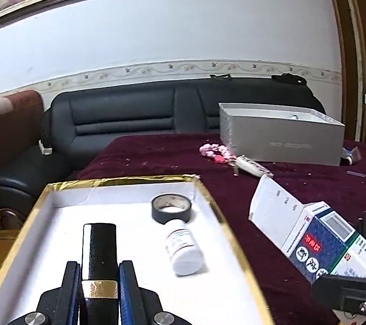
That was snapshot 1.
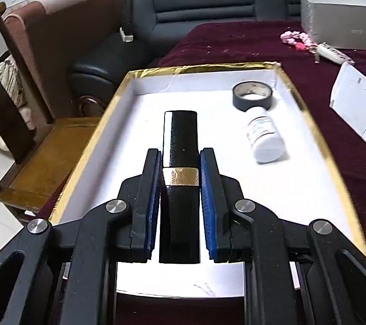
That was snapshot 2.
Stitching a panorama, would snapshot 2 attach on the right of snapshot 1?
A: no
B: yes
A
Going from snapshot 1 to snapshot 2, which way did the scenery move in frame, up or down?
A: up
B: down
A
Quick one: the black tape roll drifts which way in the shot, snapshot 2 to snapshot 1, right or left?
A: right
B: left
B
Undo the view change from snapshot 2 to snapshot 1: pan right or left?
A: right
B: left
B
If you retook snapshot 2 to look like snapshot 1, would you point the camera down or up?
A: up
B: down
A
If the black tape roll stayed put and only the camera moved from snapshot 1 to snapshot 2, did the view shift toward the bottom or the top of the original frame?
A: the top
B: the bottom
B
